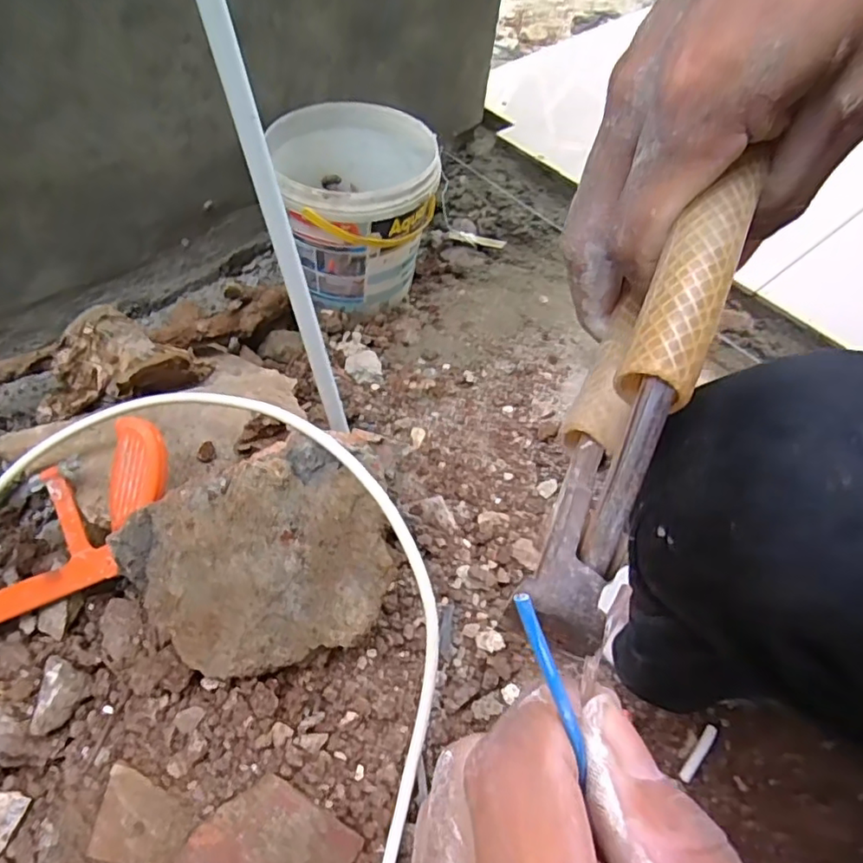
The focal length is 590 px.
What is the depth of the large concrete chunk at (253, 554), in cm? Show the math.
Edge pixels: (150, 620), (381, 512)
Physical span ≈ 18.9 cm
Span in the image = sqrt((381 - 150)^2 + (620 - 512)^2) = 255 px
Depth = focal length * physical span / span in the image = 590 * 18.9 / 255 = 43.7 cm
